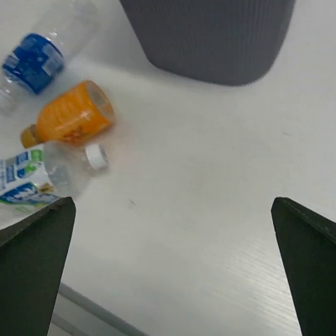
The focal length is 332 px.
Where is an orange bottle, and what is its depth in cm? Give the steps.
Pixel: (72, 113)
Endpoints: (26, 147), (107, 98)
Apparent size = √((107 − 26)² + (147 − 98)²) = 95 px
Real size ≈ 12.0 cm
Depth = focal length × real size ÷ apparent size = 332 × 12.0 ÷ 95 = 41.9 cm
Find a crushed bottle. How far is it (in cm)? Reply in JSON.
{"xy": [14, 185], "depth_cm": 36.2}
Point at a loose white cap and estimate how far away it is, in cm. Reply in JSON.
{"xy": [97, 156], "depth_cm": 38.3}
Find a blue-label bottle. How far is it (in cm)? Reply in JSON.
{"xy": [39, 59], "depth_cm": 46.2}
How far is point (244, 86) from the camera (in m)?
0.441
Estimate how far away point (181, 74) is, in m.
0.464
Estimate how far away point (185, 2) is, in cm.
33.3
